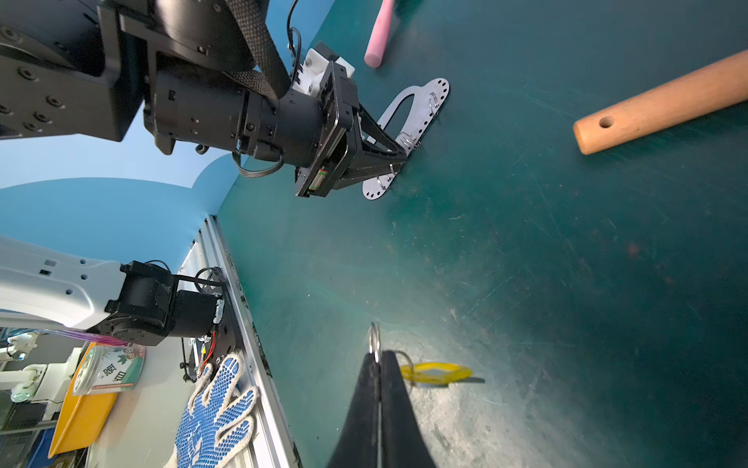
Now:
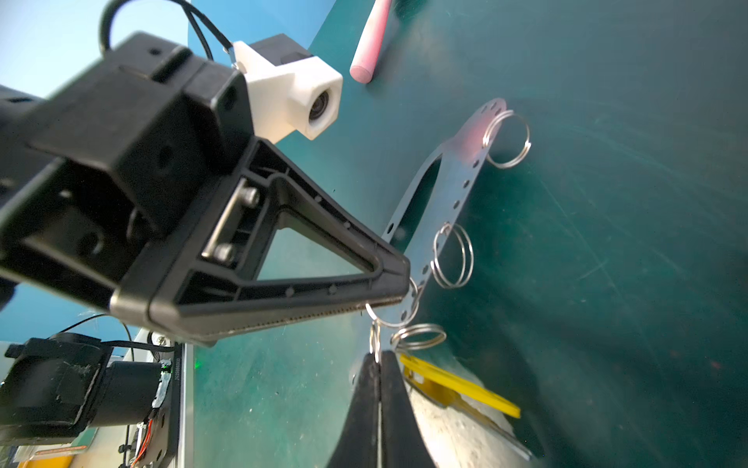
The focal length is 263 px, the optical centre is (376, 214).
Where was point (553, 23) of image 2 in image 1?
[505, 29]
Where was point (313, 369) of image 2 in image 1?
[357, 256]
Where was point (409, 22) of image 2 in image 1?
[408, 21]
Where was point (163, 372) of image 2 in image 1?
[218, 299]
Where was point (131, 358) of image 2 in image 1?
[189, 291]
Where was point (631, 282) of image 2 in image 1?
[533, 161]
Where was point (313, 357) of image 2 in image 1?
[356, 250]
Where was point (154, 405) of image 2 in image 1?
[215, 321]
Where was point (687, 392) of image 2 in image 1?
[550, 199]
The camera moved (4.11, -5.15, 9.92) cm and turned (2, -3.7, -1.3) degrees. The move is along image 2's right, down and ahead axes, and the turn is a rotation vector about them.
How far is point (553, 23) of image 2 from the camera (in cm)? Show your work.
In image 1: (505, 29)
Lens distortion: small, but non-square pixels can throw off triangulation
Estimated depth ≈ 16.2 cm
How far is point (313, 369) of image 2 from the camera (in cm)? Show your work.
In image 1: (357, 256)
Lens distortion: small, but non-square pixels can throw off triangulation
Estimated depth ≈ 18.7 cm
